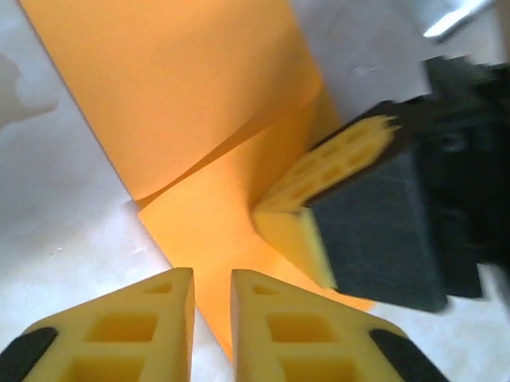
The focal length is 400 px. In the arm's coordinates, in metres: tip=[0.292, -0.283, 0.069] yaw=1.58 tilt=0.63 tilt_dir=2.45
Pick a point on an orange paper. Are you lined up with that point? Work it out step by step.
Orange paper: at (154, 2)
Spot straight below the gripper: (146, 237)
Error right in the image ≈ 0.002 m
Error up in the image ≈ 0.087 m
Image right, in the arm's axes = (cos(yaw), sin(yaw)) = (cos(1.58), sin(1.58)) = (-0.009, 1.000)
Image up, in the arm's axes = (-sin(yaw), cos(yaw)) = (-1.000, -0.009)
Move = error right × image right + error up × image up = 0.002 × (-0.009, 1.000) + 0.087 × (-1.000, -0.009) = (-0.087, 0.001) m
New position = tip + move = (0.292, -0.283) + (-0.087, 0.001) = (0.205, -0.282) m
Distance to move = √((-0.087)² + 0.001²) = 0.087 m
Lined up (within 0.02 m)? 0.087 ≥ 0.02, so no
